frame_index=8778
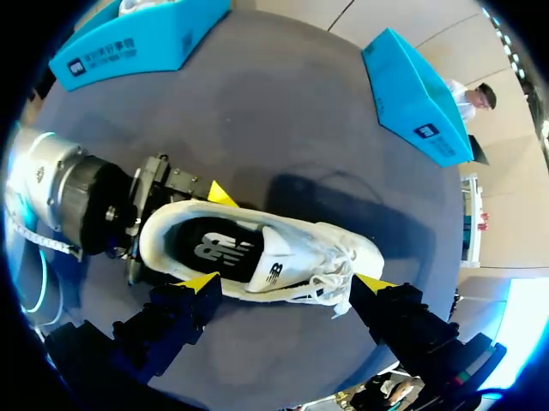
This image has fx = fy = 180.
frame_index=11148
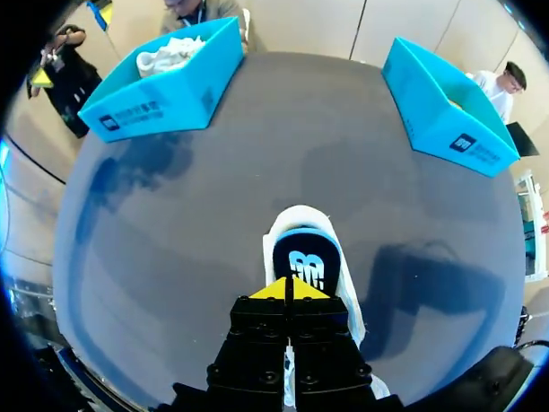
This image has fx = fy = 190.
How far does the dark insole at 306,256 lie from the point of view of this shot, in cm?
14.2
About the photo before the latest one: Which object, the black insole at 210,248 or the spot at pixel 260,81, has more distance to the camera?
spot at pixel 260,81
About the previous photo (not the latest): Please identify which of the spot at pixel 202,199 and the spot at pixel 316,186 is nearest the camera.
spot at pixel 202,199
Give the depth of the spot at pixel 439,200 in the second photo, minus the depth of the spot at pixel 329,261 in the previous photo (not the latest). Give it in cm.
9.9
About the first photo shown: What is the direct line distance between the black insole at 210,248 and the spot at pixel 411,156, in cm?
47.0
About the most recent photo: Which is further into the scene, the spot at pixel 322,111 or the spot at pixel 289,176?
spot at pixel 322,111
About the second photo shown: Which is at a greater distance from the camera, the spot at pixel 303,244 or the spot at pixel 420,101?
spot at pixel 420,101
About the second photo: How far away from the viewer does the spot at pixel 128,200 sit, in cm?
28.9
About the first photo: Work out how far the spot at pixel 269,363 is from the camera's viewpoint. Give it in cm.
21.2
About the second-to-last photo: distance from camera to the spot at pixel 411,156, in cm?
36.2
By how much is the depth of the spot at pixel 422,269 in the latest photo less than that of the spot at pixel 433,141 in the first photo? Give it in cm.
9.9
